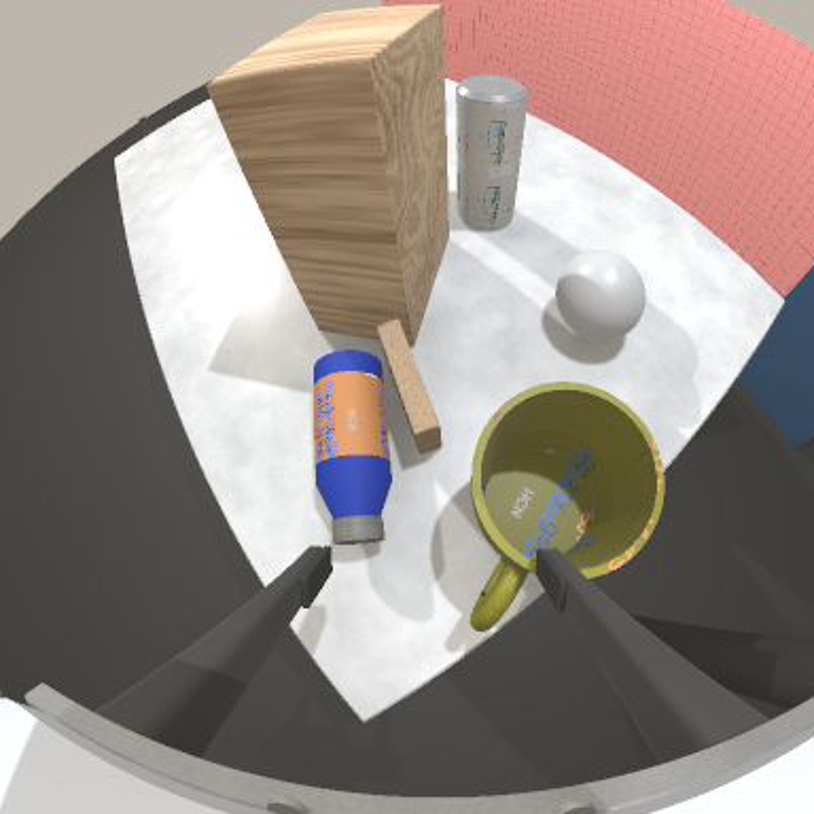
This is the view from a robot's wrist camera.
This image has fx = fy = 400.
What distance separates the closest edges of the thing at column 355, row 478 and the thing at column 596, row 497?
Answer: 48 mm
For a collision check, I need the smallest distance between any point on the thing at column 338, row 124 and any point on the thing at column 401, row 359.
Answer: 4 mm
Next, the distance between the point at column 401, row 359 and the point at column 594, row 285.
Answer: 132 mm
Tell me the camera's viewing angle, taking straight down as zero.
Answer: 24 deg
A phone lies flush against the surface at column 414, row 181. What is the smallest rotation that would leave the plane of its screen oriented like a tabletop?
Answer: 90 deg
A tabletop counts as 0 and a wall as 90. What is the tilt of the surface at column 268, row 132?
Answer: 90 deg
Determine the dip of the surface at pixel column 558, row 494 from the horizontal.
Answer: 0 deg
